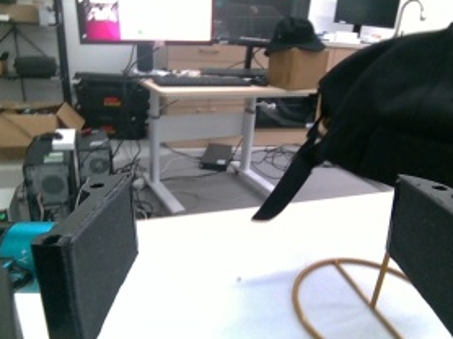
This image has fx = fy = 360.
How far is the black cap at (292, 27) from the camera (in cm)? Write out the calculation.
Real size ≈ 13.4 cm
Edges: (292, 16), (293, 46)
Apparent size = √((293 - 292)² + (46 - 16)²) = 30 px
Distance = focal length · real size / apparent size = 360 · 13.4 / 30 = 160.8 cm
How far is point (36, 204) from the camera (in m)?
1.396
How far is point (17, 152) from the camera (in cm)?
228.1
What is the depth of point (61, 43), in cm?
256.2
